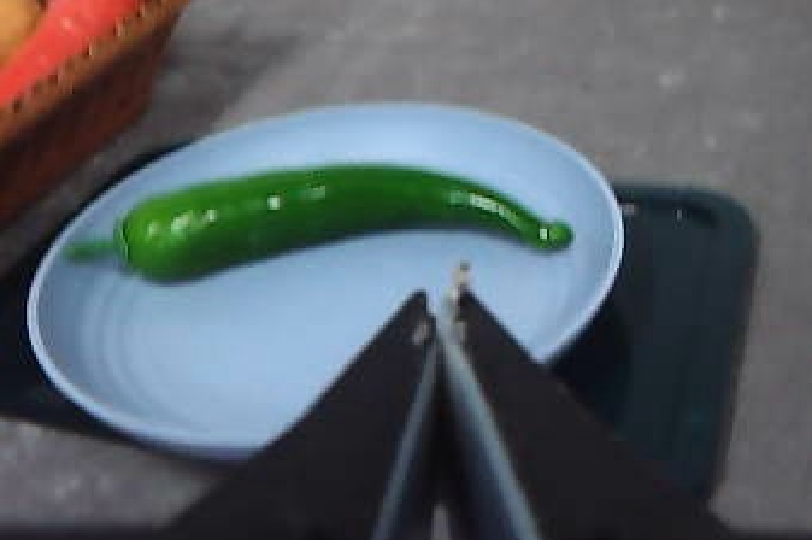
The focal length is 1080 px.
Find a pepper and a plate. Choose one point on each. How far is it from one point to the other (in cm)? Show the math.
Pepper: pixel (193, 232), depth ≈ 38.8 cm
Plate: pixel (210, 365), depth ≈ 35.8 cm
Offset in the image plane ≈ 4.2 cm
Depth offset = 38.8 - 35.8 = 3.0 cm
Distance = sqrt(offset in the image plane^2 + depth offset^2) = sqrt(4.2^2 + 3.0^2) = 5.2 cm
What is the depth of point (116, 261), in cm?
39.3
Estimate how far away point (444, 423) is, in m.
0.12
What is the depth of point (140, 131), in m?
0.53
